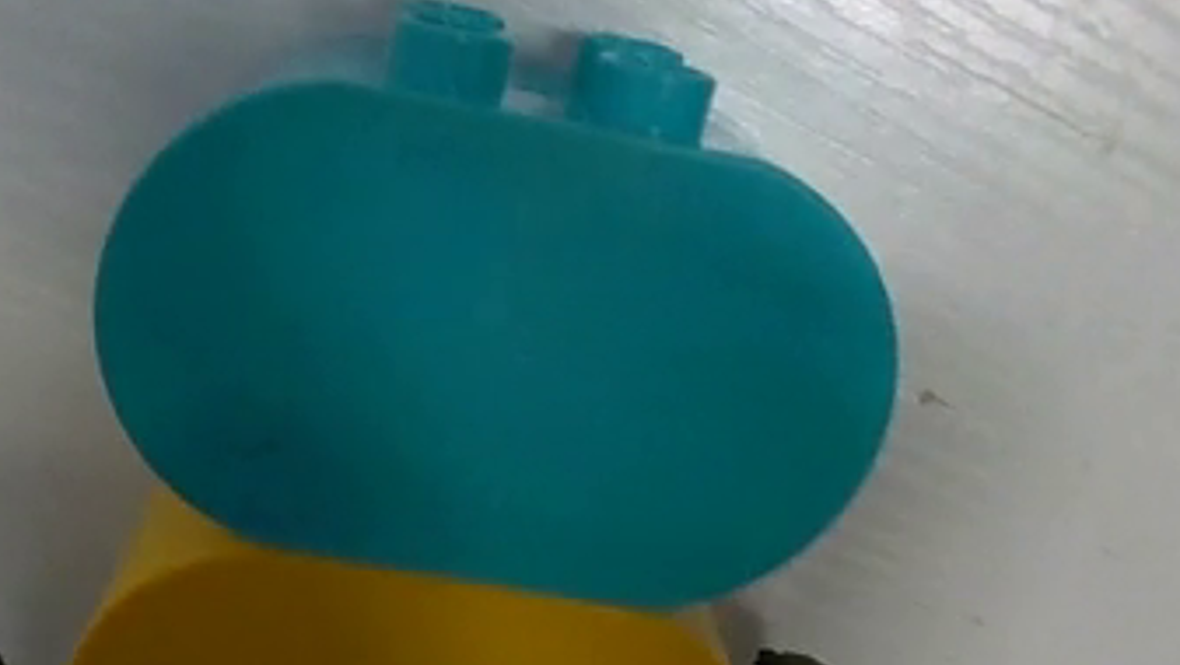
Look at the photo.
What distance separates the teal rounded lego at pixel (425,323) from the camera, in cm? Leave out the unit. 10.4
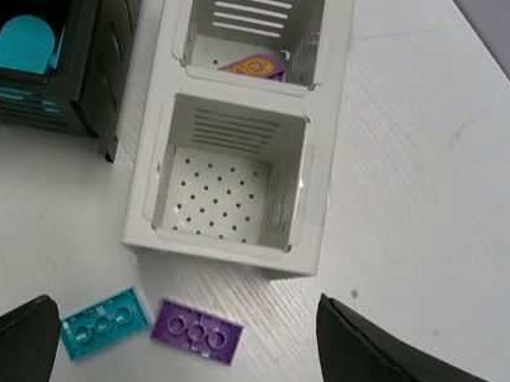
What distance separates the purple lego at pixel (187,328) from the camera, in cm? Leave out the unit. 37.6
